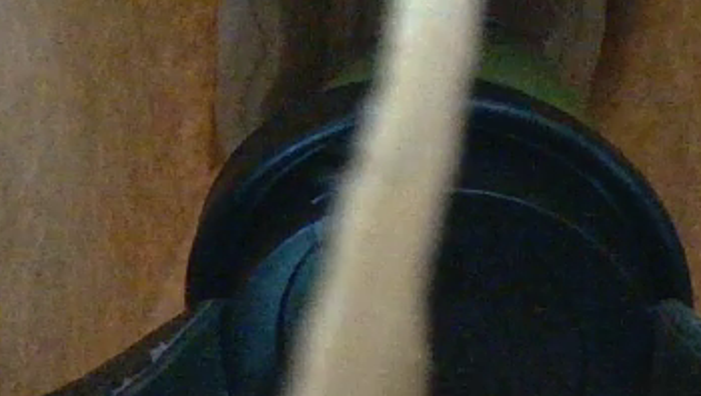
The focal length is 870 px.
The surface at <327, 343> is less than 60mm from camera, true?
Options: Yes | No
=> No
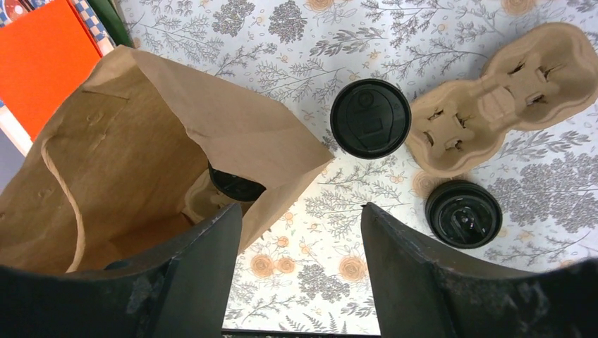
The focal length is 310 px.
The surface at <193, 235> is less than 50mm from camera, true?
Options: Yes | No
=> No
